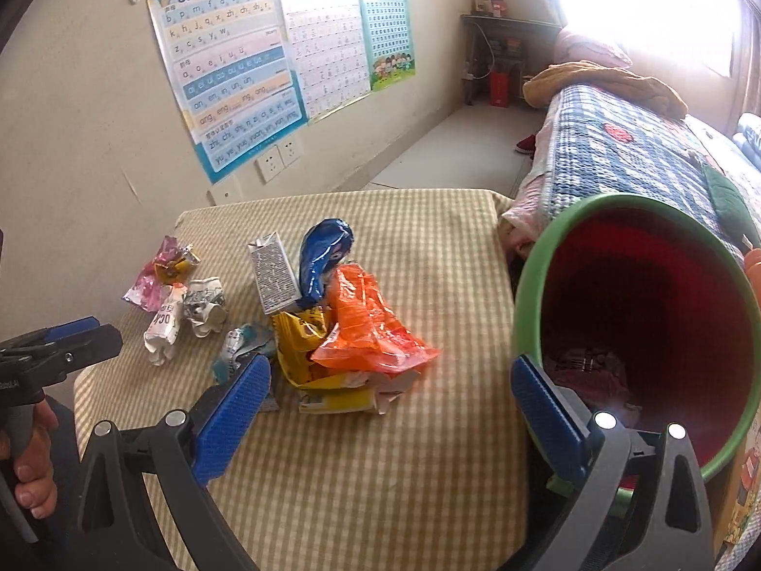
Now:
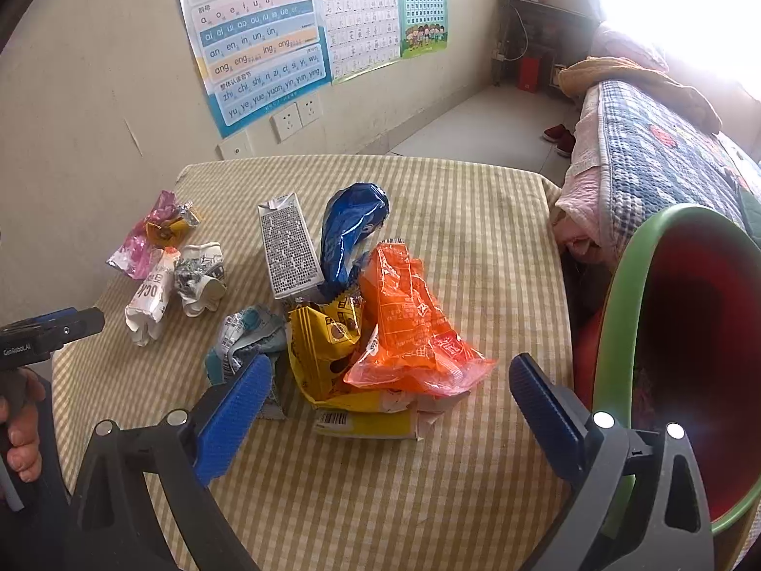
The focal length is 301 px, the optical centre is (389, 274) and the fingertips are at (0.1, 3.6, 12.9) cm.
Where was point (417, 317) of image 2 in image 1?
[366, 315]
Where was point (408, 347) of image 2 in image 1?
[359, 336]
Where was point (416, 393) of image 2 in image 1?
[370, 371]
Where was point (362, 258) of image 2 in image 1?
[329, 278]
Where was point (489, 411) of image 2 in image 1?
[442, 391]
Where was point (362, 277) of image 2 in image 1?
[328, 291]
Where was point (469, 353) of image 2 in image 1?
[417, 343]
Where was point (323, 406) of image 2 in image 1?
[303, 388]
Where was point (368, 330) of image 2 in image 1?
[331, 328]
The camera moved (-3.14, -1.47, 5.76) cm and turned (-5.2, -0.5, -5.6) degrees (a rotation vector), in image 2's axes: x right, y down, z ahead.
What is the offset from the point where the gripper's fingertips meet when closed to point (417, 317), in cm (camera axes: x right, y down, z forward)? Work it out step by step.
In image 1: (366, 315)
Lens distortion: small
Corrected for the turn = (366, 315) rotated by (5.2, 0.5, 5.6) degrees = (366, 285)
Disparity in x = 366 - 417 = -51 px
Pixels from centre = 366 - 389 = -23 px
Depth = (focal length × move right - pixels from centre × move ahead) / disparity = (301 × (-3.14) - (-23) × 5.76) / (-51) = (-945.14 - (-132.48)) / (-51) = -812.66 / (-51) = 15.9 cm
Right of the camera = (x - centre x) × depth / focal length = (417 - 389) × 15.9 / 301 = 1.5 cm
Down from the camera = (y - centre y) × depth / focal length = (317 - 274) × 15.9 / 301 = 2.3 cm
Offset = (right, down, depth) - fingertips = (1.5, 2.3, 15.9) - (0.1, 3.6, 12.9) = (1.4, -1.3, 3.0) cm
Between the fingers? no
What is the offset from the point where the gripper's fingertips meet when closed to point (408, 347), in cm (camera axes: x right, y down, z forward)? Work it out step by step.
In image 1: (359, 336)
Lens distortion: small
Corrected for the turn = (359, 336) rotated by (5.2, 0.5, 5.6) degrees = (358, 305)
Disparity in x = 358 - 408 = -50 px
Pixels from centre = 358 - 389 = -31 px
Depth = (focal length × move right - pixels from centre × move ahead) / disparity = (301 × (-3.14) - (-31) × 5.76) / (-50) = (-945.14 - (-178.56)) / (-50) = -766.58 / (-50) = 15.3 cm
Right of the camera = (x - centre x) × depth / focal length = (408 - 389) × 15.3 / 301 = 1.0 cm
Down from the camera = (y - centre y) × depth / focal length = (347 - 274) × 15.3 / 301 = 3.7 cm
Offset = (right, down, depth) - fingertips = (1.0, 3.7, 15.3) - (0.1, 3.6, 12.9) = (0.9, 0.1, 2.4) cm
Between the fingers? no
